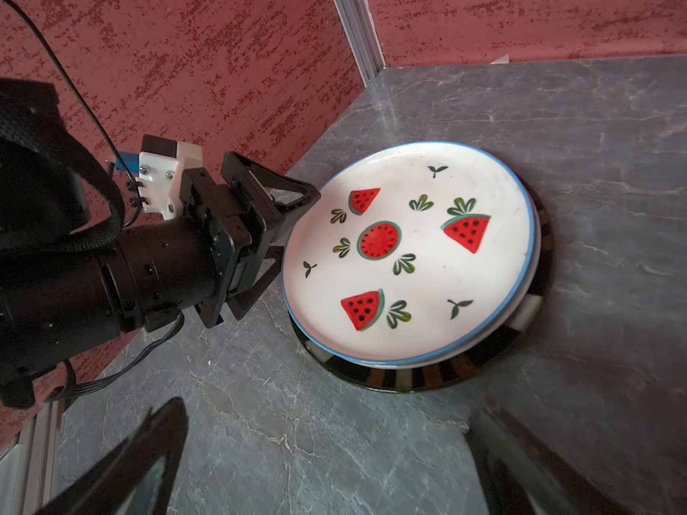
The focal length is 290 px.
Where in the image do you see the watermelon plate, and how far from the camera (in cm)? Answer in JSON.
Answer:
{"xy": [407, 249], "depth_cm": 24.9}

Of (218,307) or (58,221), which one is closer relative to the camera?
(58,221)

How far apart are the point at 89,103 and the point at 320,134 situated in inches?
13.63

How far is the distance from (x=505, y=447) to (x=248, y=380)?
9.87 inches

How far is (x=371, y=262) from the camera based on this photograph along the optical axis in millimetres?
258

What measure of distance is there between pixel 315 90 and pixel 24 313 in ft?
1.634

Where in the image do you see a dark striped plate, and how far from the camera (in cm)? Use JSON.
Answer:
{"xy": [430, 379], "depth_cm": 19.1}

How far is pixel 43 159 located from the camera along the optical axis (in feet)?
0.352

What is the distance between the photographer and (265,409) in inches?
10.04

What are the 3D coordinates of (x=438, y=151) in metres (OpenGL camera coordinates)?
(0.089, 0.094, -0.281)

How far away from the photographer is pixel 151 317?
15.3 centimetres

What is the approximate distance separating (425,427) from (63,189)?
23.6cm

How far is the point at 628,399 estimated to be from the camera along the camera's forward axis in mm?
171

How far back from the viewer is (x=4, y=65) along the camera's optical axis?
268 mm

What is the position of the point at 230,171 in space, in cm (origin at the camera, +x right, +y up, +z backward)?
(-7.6, 5.4, -18.8)

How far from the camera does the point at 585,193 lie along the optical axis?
24.2cm

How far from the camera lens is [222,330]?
0.333 m

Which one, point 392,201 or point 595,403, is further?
point 392,201

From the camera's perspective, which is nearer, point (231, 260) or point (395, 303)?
point (231, 260)
